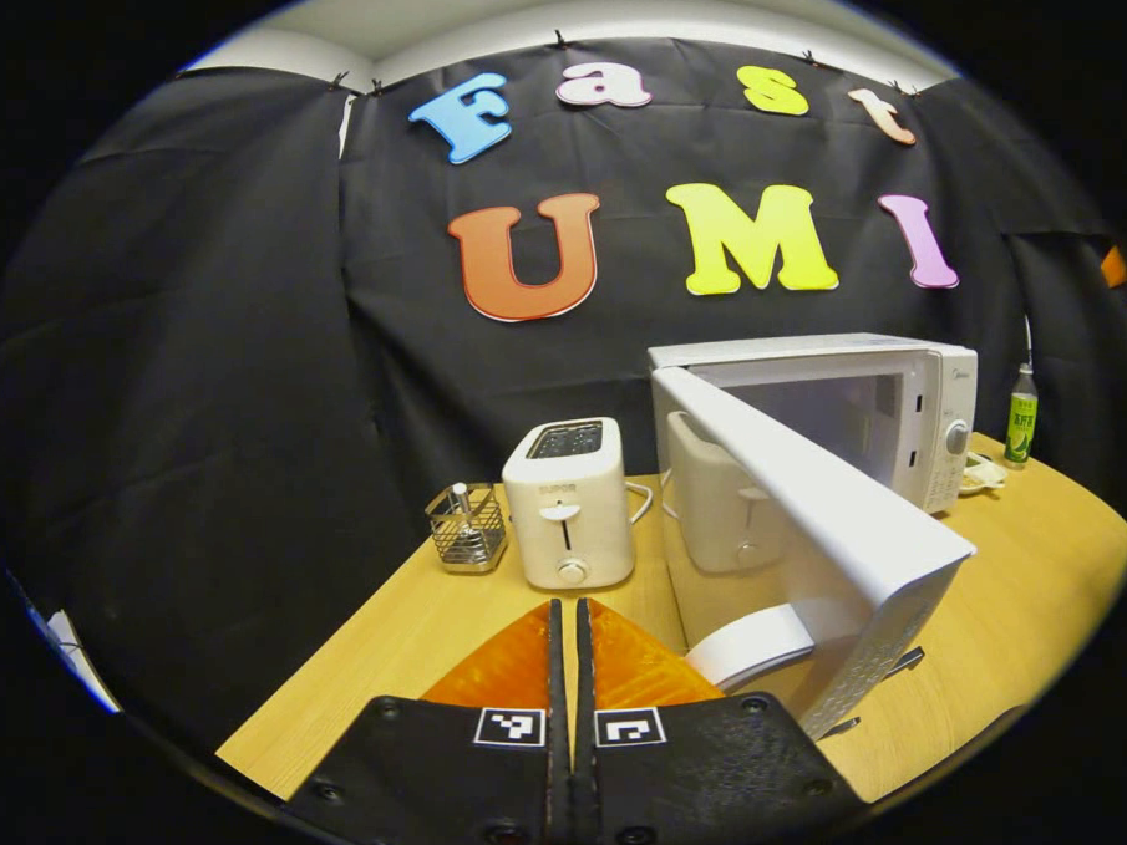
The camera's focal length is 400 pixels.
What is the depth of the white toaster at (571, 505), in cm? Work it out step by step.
True size ≈ 11.2 cm
Opposite edges: (511, 512), (625, 499)
Size in the image = √((625 − 511)² + (512 − 499)²) = 115 px
Depth = focal length × true size / size in the image = 400 × 11.2 / 115 = 39.0 cm
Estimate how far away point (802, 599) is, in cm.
10.0
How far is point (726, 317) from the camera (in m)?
0.716
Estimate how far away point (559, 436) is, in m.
0.471
